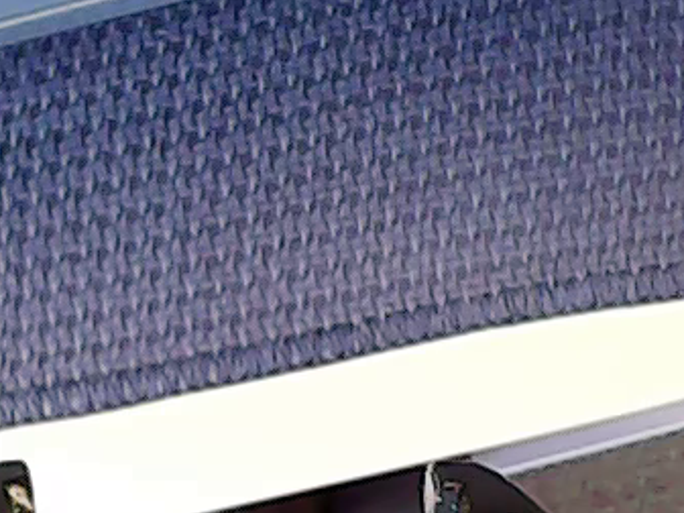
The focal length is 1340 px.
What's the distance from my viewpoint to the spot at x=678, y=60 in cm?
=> 34.1
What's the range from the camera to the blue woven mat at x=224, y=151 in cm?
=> 34.5
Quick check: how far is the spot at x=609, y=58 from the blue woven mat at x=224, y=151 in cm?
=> 10.2
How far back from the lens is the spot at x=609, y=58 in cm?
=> 34.2
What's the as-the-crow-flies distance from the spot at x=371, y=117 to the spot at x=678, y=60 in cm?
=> 8.0
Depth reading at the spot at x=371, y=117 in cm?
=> 34.4
